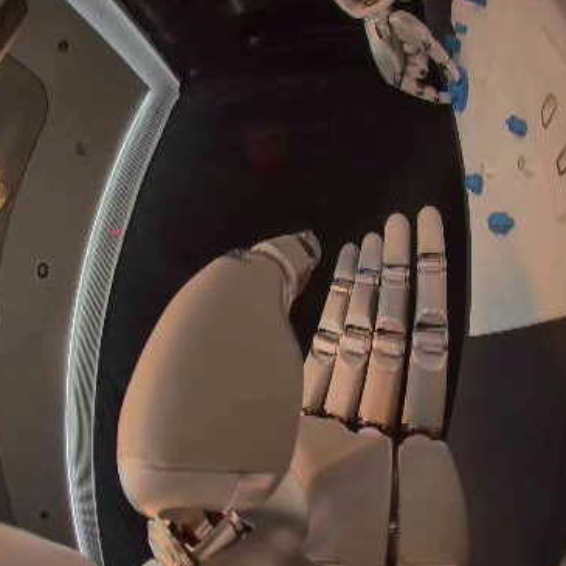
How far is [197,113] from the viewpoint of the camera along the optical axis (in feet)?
3.559

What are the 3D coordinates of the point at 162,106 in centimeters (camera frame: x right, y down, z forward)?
(-89.7, -106.8, 123.8)

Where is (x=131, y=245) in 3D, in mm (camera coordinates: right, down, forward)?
(-898, -184, 1068)

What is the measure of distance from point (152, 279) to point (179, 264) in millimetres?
193

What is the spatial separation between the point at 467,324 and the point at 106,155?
1.728 meters

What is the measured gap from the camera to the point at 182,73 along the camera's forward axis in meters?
1.286

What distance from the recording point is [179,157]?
1.044 meters

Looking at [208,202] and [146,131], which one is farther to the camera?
[146,131]

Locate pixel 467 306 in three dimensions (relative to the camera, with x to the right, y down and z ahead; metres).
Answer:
(0.228, 0.021, 0.204)

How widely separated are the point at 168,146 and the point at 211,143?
0.446m

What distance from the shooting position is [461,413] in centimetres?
18.9

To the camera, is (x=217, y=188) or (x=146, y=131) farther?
(x=146, y=131)

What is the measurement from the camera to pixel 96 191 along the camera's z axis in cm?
98.5

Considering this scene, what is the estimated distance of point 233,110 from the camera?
0.939 m

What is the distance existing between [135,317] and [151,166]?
817 millimetres

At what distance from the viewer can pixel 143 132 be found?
1169mm

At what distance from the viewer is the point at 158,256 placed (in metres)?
0.922

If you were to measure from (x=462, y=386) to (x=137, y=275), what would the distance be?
1.269m

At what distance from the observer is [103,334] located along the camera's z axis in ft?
3.389

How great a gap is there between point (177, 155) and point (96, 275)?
763 mm
